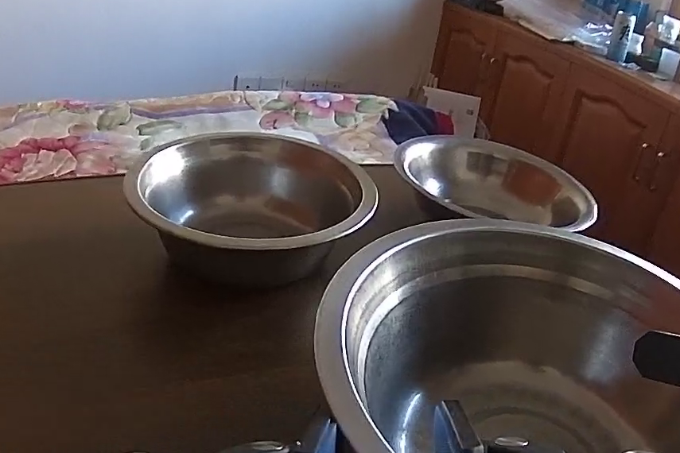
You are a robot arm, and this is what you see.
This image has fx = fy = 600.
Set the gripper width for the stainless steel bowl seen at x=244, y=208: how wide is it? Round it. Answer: 0.12 meters
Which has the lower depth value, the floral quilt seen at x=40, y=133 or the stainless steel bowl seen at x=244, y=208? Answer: The stainless steel bowl
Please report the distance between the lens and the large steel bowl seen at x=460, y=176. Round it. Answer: 0.40 meters
